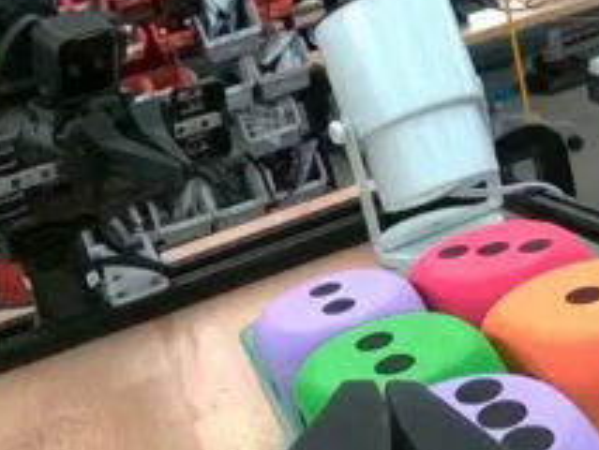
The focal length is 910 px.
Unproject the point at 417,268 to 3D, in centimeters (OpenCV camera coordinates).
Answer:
(5.9, 2.2, 45.6)

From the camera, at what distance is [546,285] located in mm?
393

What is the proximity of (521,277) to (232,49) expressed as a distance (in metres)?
2.011

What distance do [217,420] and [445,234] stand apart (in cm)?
25.5

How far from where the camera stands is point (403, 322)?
1.279 feet

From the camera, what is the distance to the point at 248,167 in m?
2.436

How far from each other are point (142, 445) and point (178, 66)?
1936 millimetres

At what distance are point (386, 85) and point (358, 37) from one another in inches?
1.55

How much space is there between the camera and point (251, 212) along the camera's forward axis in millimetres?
2427

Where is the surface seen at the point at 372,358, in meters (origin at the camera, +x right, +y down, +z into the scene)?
(0.029, 0.054, 0.365)

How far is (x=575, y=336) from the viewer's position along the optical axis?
0.346 meters

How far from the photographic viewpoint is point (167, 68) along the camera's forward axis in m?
2.380

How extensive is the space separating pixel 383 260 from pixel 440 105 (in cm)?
12.7

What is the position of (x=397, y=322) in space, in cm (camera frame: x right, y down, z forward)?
(4.2, 4.2, 39.1)

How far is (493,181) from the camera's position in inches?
27.40

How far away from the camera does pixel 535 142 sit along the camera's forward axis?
81.2cm

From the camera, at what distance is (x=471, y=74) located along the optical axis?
67.2cm
